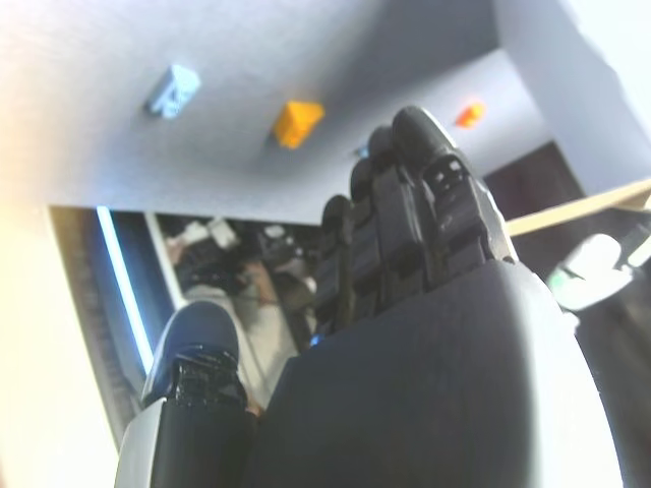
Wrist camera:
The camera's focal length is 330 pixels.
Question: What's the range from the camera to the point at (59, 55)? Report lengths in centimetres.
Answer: Depth: 16.3 cm.

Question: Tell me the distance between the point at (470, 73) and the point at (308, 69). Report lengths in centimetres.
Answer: Roughly 17.8 cm in a straight line.

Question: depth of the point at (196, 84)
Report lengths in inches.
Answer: 8.2 in from the camera.

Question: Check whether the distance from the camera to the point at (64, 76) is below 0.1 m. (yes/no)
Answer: No

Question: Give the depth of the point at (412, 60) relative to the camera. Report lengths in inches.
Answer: Around 10.9 in.

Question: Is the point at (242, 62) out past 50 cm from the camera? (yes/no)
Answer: No

